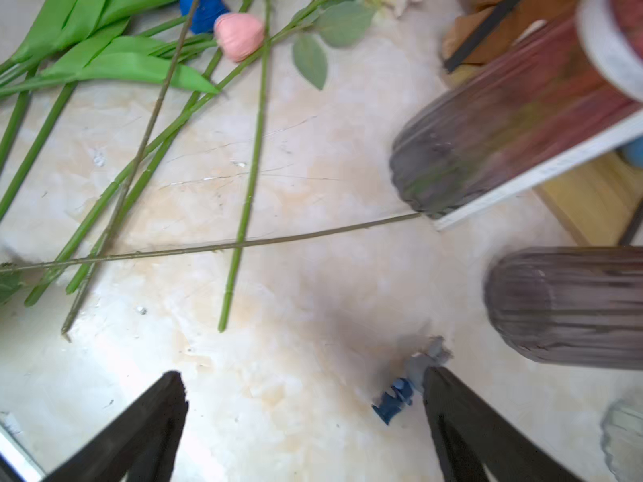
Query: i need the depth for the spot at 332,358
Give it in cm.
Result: 24.3 cm.
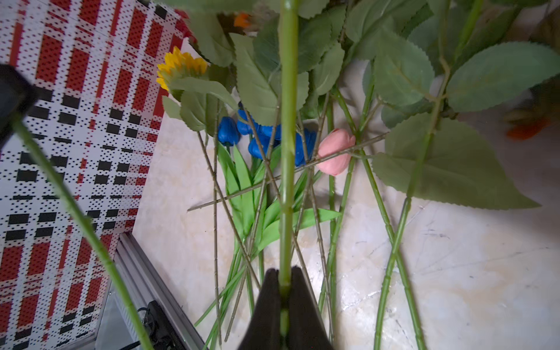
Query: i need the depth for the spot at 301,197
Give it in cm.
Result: 22.0 cm.
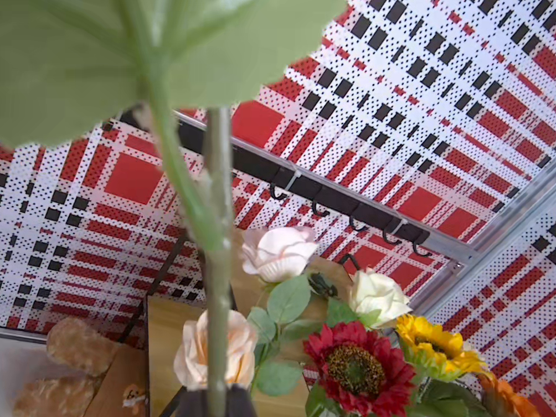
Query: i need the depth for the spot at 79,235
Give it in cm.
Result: 54.6 cm.
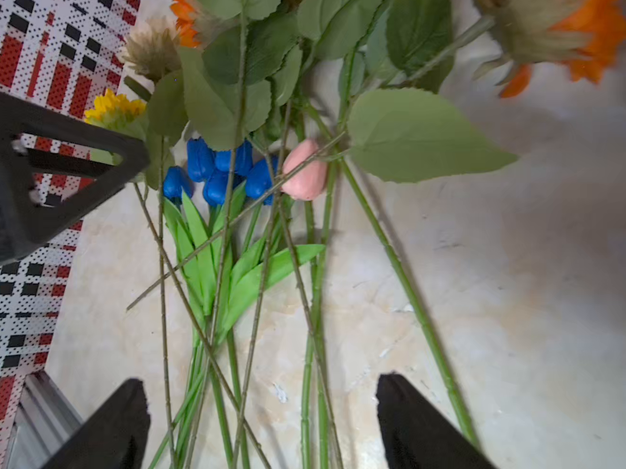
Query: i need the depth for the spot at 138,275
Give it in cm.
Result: 37.1 cm.
